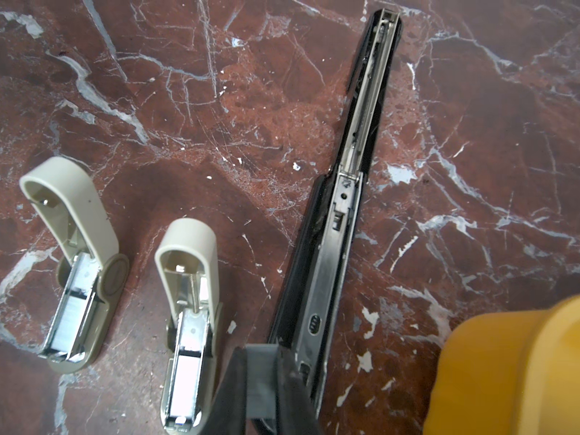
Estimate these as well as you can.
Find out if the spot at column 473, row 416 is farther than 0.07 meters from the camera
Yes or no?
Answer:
Yes
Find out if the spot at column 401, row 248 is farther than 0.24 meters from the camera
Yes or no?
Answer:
No
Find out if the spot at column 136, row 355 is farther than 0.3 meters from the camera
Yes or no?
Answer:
No
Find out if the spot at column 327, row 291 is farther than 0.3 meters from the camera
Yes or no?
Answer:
No
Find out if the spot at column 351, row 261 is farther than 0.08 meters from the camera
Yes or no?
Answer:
Yes
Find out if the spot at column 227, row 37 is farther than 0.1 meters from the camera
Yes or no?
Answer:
Yes
